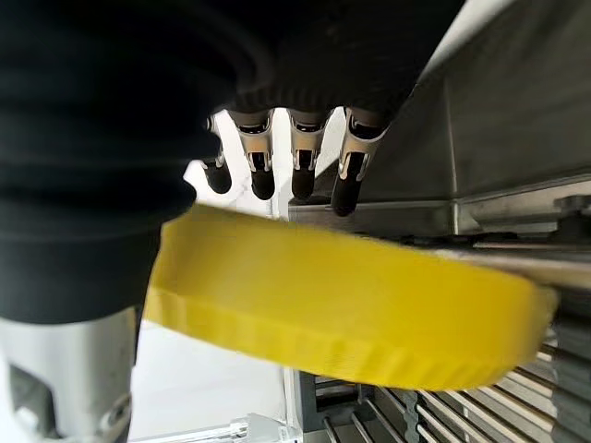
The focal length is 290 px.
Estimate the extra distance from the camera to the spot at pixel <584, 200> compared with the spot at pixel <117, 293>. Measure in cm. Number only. 6.4
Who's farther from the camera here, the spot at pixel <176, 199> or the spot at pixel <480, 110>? spot at pixel <480, 110>
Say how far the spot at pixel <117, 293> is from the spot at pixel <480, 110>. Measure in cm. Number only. 18.1
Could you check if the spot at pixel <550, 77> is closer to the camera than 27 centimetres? yes
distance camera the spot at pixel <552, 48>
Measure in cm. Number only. 10.6
